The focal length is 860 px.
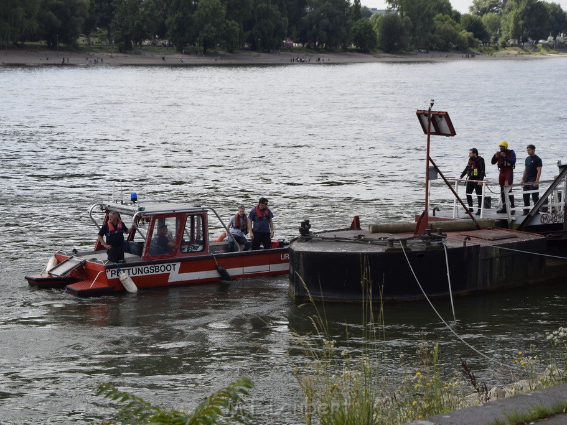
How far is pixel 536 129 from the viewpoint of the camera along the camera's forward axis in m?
66.1

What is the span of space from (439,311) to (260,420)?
6864mm

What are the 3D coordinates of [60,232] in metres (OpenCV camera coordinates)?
(-6.90, 0.61, 26.55)

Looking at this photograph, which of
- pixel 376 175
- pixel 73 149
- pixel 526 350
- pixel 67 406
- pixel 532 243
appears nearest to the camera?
pixel 67 406

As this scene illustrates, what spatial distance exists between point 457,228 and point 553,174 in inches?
928

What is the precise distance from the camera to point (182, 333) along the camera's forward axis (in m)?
16.3

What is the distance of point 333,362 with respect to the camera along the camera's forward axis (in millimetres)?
14394

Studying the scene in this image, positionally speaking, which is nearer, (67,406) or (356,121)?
(67,406)

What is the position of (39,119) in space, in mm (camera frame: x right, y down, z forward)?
(-19706, -7541, 69483)

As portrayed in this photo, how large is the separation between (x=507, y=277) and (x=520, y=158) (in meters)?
28.9

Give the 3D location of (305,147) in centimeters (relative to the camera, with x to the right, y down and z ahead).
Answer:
(138, -401, 5271)

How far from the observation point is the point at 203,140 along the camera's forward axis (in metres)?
56.4

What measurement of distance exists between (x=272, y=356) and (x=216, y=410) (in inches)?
324

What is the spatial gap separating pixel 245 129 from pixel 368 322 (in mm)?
48858

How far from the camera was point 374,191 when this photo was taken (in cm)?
3498

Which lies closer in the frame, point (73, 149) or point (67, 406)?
point (67, 406)

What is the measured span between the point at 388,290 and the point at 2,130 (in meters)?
48.6

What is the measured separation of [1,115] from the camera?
7075cm

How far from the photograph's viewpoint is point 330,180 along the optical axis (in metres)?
37.8

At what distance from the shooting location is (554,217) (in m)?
20.0

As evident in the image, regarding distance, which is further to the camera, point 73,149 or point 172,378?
point 73,149

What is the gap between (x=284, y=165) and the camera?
4372 centimetres

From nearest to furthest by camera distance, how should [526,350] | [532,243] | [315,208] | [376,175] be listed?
1. [526,350]
2. [532,243]
3. [315,208]
4. [376,175]
